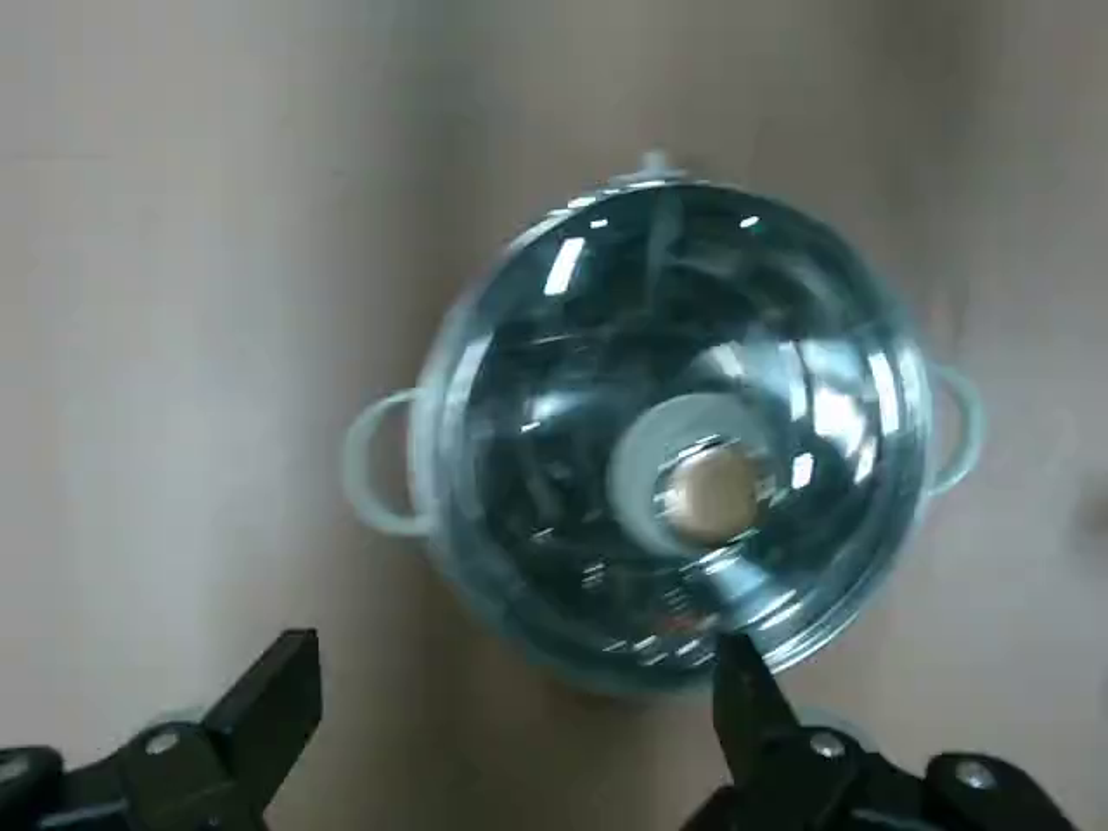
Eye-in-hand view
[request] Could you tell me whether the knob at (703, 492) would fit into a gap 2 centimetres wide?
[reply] No
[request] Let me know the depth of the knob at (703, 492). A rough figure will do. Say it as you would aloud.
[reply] Twenty-four centimetres
